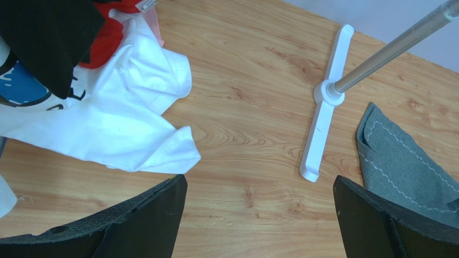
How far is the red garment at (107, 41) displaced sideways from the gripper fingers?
left: 18.0 centimetres

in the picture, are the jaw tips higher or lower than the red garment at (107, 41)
lower

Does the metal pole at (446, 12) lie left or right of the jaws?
right

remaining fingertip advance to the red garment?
20.9 centimetres

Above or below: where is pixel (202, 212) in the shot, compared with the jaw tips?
below

